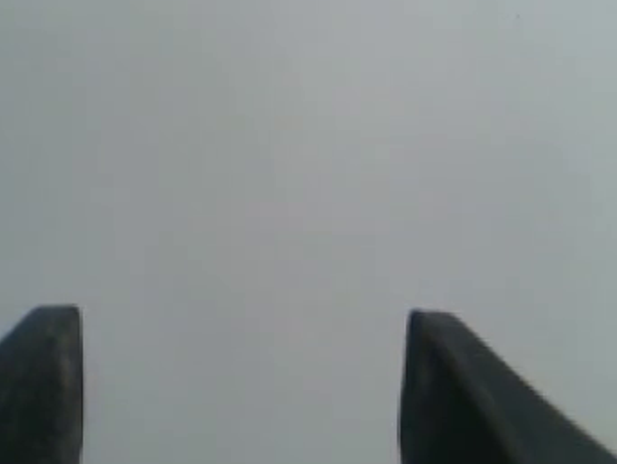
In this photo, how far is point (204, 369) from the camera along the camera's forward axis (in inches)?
31.36

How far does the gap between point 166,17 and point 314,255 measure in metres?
0.246

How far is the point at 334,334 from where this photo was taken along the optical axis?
824 millimetres

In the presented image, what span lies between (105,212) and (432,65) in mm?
312

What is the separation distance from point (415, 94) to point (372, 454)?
34.1cm

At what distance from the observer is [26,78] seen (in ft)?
2.265

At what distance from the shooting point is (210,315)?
0.783m

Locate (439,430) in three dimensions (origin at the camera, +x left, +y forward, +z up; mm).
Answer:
(-15, 110, -23)

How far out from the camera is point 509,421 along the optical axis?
94 millimetres

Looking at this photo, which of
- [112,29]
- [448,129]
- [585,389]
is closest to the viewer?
[112,29]

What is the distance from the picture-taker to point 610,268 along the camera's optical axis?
88.3 cm

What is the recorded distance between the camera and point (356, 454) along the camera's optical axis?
2.851 ft

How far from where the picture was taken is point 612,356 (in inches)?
35.86

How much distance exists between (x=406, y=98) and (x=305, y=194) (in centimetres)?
12.3

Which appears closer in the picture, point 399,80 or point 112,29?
point 112,29

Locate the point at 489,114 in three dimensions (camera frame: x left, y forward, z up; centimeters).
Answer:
(-16.3, 80.8, 10.6)

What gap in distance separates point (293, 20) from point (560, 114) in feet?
0.871

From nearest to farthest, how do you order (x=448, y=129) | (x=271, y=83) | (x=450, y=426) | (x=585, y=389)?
1. (x=450, y=426)
2. (x=271, y=83)
3. (x=448, y=129)
4. (x=585, y=389)

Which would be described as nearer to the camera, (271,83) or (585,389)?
(271,83)

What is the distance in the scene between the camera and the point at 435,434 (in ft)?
0.365

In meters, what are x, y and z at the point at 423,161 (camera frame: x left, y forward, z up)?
(-0.102, 0.801, 0.063)

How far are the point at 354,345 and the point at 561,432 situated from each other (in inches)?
29.39

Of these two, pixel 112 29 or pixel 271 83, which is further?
pixel 271 83
